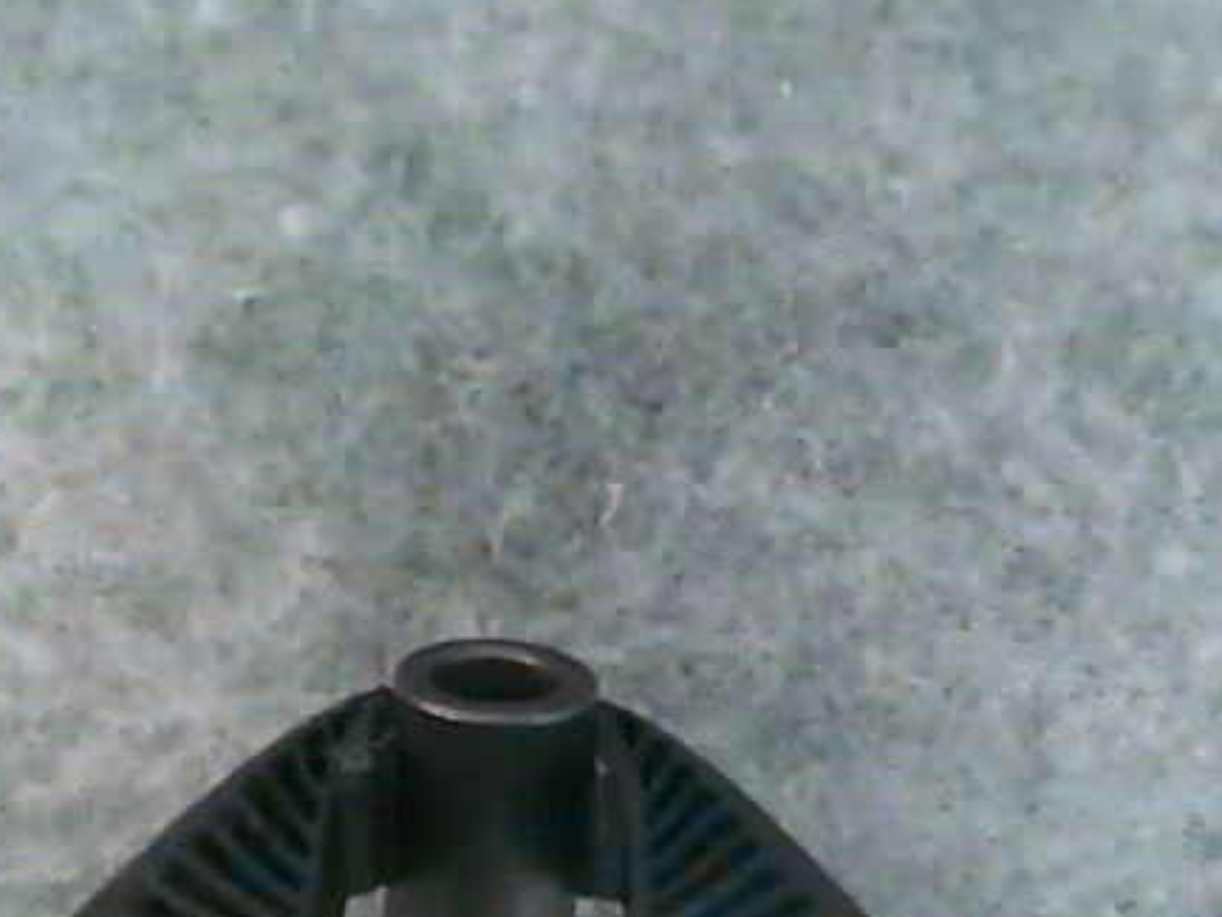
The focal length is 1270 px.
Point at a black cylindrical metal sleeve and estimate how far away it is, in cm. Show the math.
Position in the image: (496, 714)
Edge pixels: (400, 846), (587, 852)
Size in pixels = √((587 - 400)² + (852 - 846)²) = 187 px
Real size ≈ 1.7 cm
Distance = focal length × real size / size in pixels = 1270 × 1.7 / 187 = 11.5 cm
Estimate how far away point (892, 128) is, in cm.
13.8
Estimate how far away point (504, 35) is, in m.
0.136
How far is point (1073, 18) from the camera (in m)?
0.139
